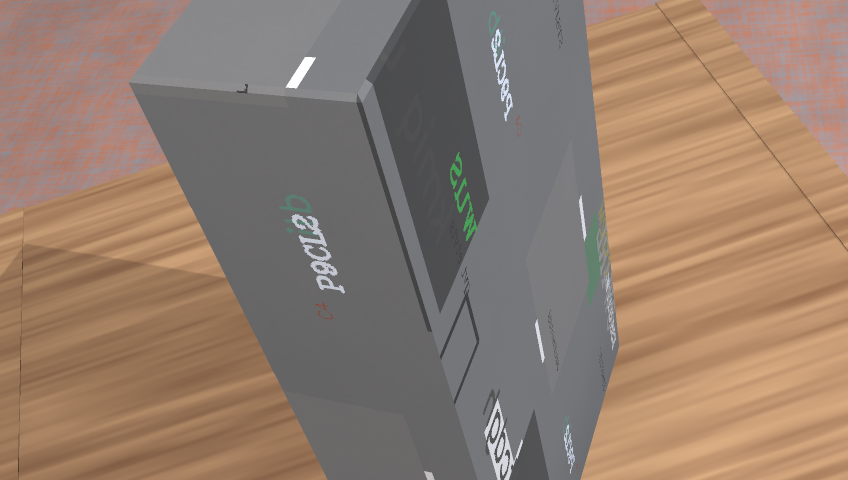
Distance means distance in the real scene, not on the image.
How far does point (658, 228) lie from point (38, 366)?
0.689 ft

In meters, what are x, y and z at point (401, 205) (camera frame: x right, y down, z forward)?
(-0.003, -0.005, 0.151)

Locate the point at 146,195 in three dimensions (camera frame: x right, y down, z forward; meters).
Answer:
(-0.106, -0.017, 0.407)

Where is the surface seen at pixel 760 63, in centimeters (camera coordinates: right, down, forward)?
(27.5, -14.4, 87.4)

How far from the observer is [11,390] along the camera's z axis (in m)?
0.35

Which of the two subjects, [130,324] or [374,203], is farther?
[130,324]

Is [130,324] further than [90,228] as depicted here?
No

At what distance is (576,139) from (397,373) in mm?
81

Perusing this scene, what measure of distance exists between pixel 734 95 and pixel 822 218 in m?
0.07

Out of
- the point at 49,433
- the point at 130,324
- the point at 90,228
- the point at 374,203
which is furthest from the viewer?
the point at 90,228

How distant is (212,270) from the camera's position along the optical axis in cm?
37.2

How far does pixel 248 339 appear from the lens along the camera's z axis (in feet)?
1.14

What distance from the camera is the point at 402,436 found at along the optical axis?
199mm

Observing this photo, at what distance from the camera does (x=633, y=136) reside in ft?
1.24

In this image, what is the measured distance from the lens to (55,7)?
1158 mm

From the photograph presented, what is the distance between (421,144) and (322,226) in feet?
0.06

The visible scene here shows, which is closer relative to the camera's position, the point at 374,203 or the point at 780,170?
the point at 374,203

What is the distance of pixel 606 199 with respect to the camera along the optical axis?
35.9cm

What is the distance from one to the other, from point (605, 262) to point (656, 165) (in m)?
0.09

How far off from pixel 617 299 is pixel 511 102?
0.15 m

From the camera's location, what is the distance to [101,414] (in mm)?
338

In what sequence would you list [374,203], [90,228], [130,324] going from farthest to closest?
[90,228], [130,324], [374,203]

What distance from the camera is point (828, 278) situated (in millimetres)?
319
